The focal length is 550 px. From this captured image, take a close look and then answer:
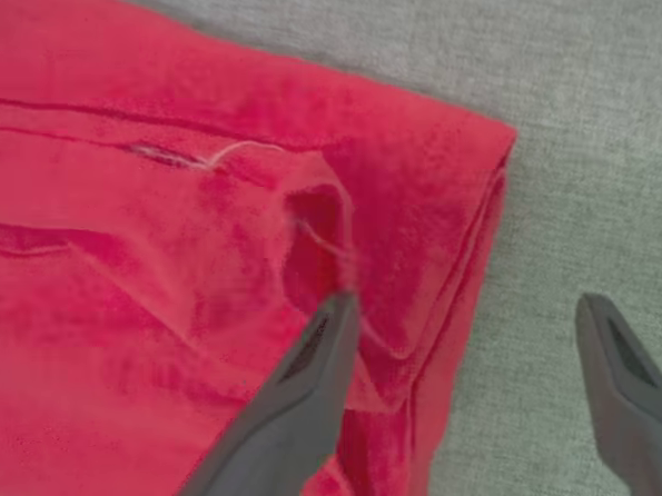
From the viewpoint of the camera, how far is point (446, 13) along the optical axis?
0.455 ft

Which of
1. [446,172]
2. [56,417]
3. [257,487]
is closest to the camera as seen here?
[257,487]

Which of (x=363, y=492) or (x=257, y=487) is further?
(x=363, y=492)

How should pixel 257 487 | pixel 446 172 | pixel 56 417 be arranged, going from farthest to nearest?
pixel 56 417
pixel 446 172
pixel 257 487

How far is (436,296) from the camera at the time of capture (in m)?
0.127

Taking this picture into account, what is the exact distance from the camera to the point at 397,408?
0.133 meters

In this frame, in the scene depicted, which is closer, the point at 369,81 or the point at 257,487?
the point at 257,487

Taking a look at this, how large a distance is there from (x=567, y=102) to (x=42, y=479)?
0.173 metres

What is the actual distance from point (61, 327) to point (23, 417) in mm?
28

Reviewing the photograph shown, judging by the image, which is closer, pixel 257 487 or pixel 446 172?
pixel 257 487

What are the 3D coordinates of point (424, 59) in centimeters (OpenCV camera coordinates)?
(2.4, -4.9, 14.1)

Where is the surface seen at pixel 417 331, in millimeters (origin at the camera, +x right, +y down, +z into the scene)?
(20, 20, 129)

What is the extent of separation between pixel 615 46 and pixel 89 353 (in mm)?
156

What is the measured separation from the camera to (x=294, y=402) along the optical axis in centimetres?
8.2

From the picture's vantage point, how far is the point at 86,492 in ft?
0.549

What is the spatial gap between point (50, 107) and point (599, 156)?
0.137 metres

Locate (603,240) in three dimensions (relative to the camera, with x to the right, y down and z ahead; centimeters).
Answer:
(7.0, -0.1, 13.2)

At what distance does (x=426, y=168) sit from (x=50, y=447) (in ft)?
0.410

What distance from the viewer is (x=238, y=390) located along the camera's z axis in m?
0.144

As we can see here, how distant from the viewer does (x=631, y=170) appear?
0.422 ft

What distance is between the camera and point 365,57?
0.144 meters

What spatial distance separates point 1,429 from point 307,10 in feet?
0.456

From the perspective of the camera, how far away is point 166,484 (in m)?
0.158
